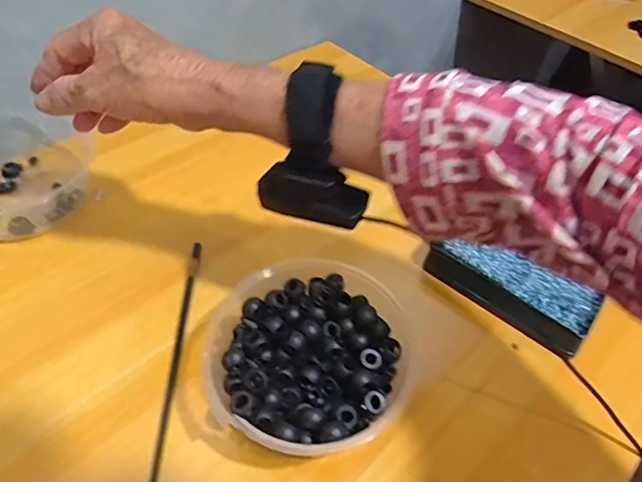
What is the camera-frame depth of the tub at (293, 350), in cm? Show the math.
Edges: (202, 357), (412, 357)
Physical span across the line of sight ≈ 15.4 cm
Span in pixels = 412 - 202 = 210 px
Focal length ≈ 500 px
Distance from the camera = focal length · physical span / span in pixels = 500 · 15.4 / 210 = 36.7 cm
